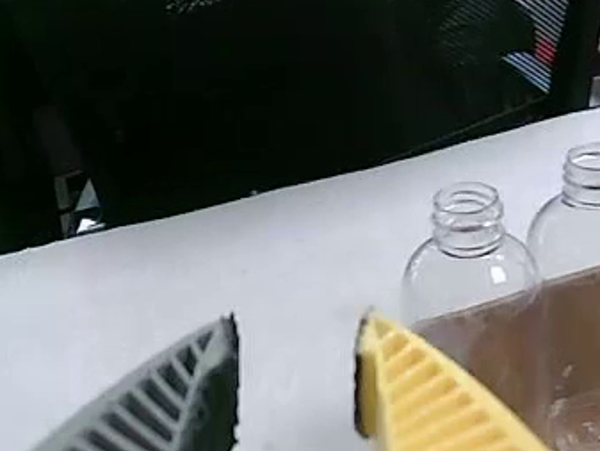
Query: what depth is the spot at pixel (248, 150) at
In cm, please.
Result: The camera is 64.9 centimeters from the spot at pixel (248, 150).
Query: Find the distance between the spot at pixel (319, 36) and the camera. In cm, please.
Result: The spot at pixel (319, 36) sits about 57.7 centimeters away.
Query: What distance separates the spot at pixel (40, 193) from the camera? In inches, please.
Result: It's about 75.2 inches away.
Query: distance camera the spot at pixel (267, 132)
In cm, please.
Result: 63.7 centimeters from the camera.
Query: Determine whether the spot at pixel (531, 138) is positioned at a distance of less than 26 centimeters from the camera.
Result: Nope
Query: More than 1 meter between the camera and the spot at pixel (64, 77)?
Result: Nope
